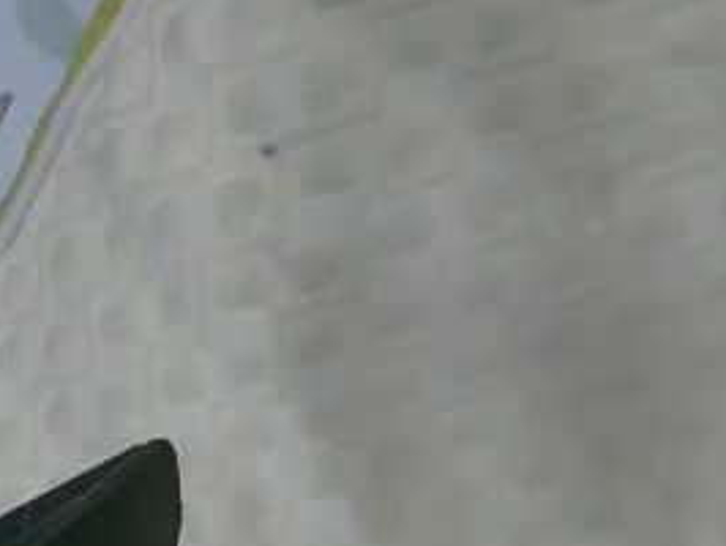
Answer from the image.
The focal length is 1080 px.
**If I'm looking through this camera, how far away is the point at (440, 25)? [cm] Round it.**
17cm

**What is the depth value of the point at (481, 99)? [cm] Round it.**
18cm

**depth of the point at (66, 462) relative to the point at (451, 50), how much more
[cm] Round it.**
5cm

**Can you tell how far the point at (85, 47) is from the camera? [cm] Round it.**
20cm

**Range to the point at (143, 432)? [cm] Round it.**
21cm

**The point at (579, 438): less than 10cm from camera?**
no

